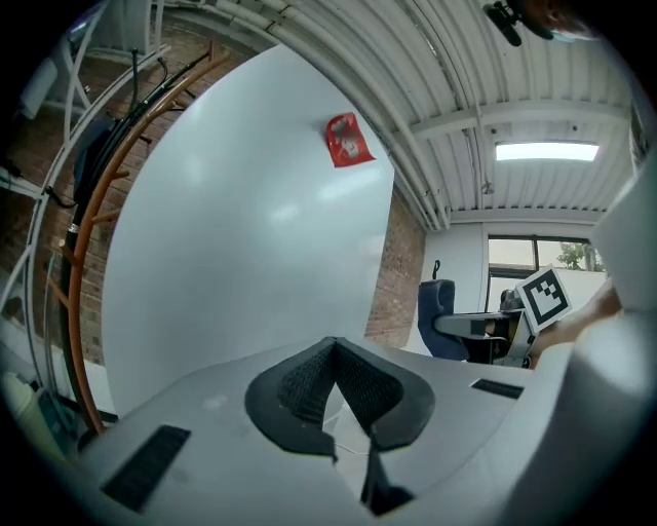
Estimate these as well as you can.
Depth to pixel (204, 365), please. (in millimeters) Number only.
150
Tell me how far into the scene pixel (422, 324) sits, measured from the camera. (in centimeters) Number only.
20.8
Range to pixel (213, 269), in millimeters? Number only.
162
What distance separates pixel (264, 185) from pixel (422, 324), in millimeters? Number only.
308
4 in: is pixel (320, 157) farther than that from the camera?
Yes
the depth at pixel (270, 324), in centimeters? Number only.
21.8
